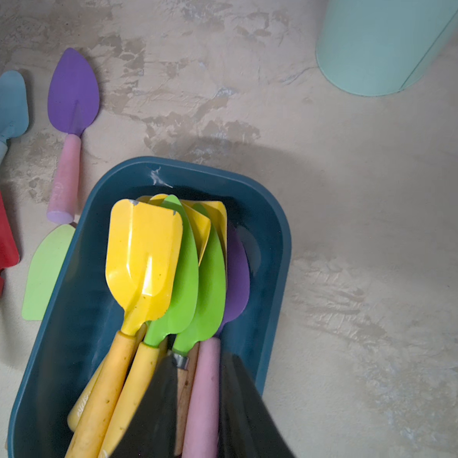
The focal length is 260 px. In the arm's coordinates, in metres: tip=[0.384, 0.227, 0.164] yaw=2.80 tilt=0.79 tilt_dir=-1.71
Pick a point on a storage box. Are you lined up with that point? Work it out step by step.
Storage box: at (72, 335)
Where the gripper would land if lowered vertically: (230, 338)
Error right in the picture ≈ -0.134 m
Error up in the picture ≈ 0.001 m
Picture right, in the arm's axes = (cos(yaw), sin(yaw)) = (cos(2.80), sin(2.80)) = (-0.942, 0.335)
Picture up, in the arm's axes = (-sin(yaw), cos(yaw)) = (-0.335, -0.942)
Move = error right × picture right + error up × picture up = -0.134 × (-0.942, 0.335) + 0.001 × (-0.335, -0.942) = (0.126, -0.046) m
New position = tip + move = (0.384, 0.227) + (0.126, -0.046) = (0.510, 0.181) m
Distance to move = √(0.126² + (-0.046)²) = 0.134 m
Lined up (within 0.02 m)? 0.134 ≥ 0.02, so no
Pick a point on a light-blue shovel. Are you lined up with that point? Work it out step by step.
Light-blue shovel: at (6, 103)
Where the gripper would land if lowered vertically: (230, 338)
Error right in the picture ≈ -0.289 m
Error up in the picture ≈ 0.264 m
Picture right, in the arm's axes = (cos(yaw), sin(yaw)) = (cos(2.80), sin(2.80)) = (-0.942, 0.335)
Picture up, in the arm's axes = (-sin(yaw), cos(yaw)) = (-0.335, -0.942)
Move = error right × picture right + error up × picture up = -0.289 × (-0.942, 0.335) + 0.264 × (-0.335, -0.942) = (0.184, -0.346) m
New position = tip + move = (0.384, 0.227) + (0.184, -0.346) = (0.568, -0.119) m
Distance to move = √(0.184² + (-0.346)²) = 0.392 m
Lined up (within 0.02 m)? 0.392 ≥ 0.02, so no
